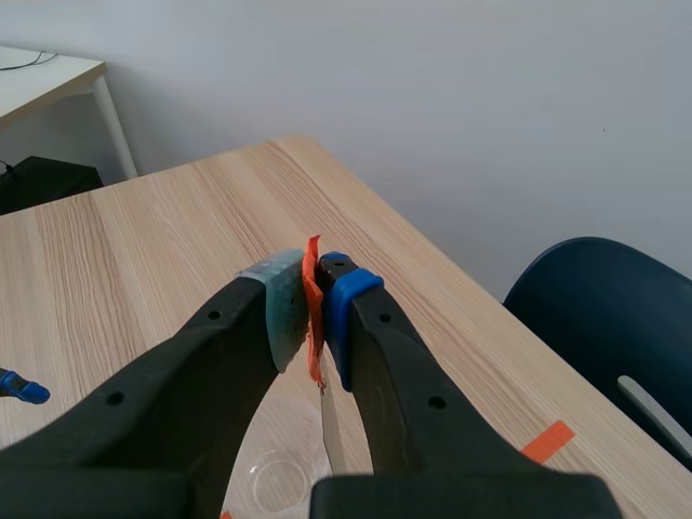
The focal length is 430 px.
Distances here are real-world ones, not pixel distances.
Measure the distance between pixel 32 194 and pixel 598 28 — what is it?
1376mm

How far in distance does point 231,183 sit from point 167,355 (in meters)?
0.677

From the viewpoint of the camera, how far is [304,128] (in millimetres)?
1072

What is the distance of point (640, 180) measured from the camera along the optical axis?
87.0 cm

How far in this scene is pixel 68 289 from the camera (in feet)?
1.761

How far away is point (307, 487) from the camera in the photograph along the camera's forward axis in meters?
0.380

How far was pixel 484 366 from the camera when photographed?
0.476m

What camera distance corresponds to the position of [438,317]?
1.717ft

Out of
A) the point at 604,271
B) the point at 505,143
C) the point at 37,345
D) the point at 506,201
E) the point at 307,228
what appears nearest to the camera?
the point at 37,345

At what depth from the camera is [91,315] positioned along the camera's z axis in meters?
0.510

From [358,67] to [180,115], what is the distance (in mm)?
541

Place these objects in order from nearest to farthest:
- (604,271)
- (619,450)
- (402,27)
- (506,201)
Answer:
(619,450)
(604,271)
(402,27)
(506,201)

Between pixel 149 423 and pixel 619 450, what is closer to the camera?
pixel 149 423

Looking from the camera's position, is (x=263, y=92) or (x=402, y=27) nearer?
(x=402, y=27)

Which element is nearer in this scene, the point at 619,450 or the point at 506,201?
the point at 619,450

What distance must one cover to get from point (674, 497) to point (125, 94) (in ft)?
4.558

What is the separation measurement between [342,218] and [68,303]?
1.251 ft

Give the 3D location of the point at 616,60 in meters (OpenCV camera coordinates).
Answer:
(0.477, -0.357, 0.754)

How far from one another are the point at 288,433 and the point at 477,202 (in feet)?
2.624

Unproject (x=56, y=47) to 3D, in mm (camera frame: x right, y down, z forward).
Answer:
(-795, -565, 1120)

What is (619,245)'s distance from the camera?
0.521 m

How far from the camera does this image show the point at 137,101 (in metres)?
1.171

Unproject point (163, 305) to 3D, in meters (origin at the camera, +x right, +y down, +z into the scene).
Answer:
(-0.235, 0.060, 0.525)
